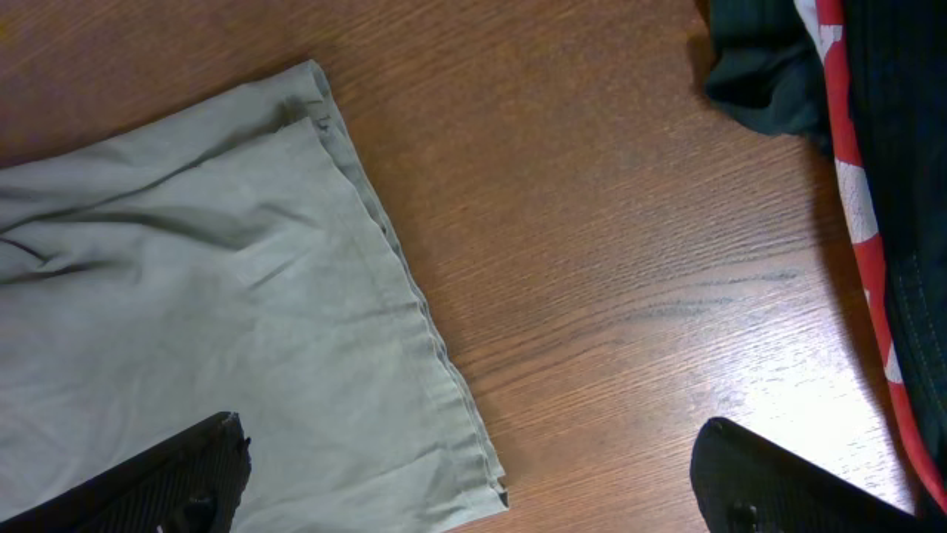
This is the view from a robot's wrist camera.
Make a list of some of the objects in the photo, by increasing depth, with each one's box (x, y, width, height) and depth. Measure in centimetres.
1. dark green fabric: [843, 0, 104, 478], 19.4 cm
2. dark green fabric: [704, 0, 128, 154], 22.3 cm
3. gray cloth: [0, 62, 505, 470], 27.6 cm

